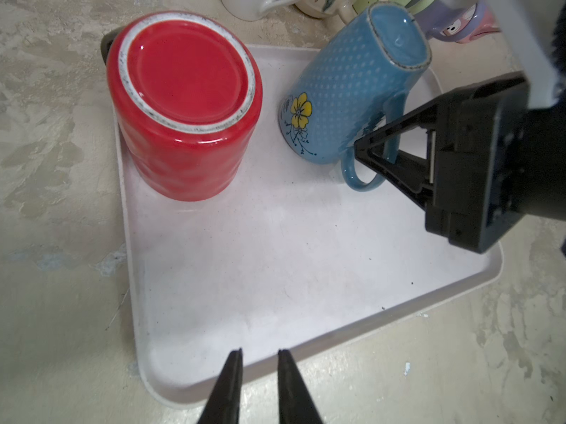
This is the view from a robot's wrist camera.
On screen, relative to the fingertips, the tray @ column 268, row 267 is higher.
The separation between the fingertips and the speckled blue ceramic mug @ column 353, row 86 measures 158 millimeters.
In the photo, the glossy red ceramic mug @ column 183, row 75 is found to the left of the gripper.
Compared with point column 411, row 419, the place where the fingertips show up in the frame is higher.
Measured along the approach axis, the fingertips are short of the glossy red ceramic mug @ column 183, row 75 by 73 millimeters.
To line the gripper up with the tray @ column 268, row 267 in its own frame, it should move 4 millimeters to the right and 41 millimeters down.
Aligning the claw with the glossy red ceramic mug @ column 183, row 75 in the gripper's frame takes 40 millimeters to the left and 89 millimeters up.
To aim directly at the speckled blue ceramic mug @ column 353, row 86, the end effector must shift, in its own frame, up.
